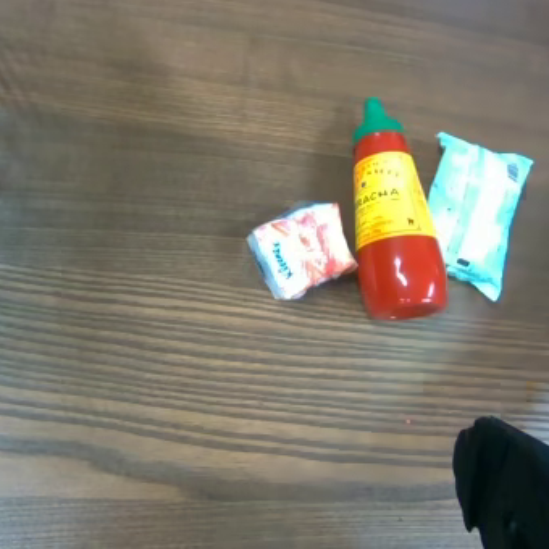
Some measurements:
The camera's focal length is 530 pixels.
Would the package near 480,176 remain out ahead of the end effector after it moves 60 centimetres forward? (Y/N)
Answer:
N
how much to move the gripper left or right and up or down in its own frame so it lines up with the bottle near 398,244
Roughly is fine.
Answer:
13 centimetres to the right, then 8 centimetres down
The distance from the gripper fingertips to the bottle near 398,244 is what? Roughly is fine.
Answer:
About 30 centimetres
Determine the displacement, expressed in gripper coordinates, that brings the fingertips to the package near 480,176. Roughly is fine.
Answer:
21 centimetres to the right, then 5 centimetres down, then 33 centimetres forward
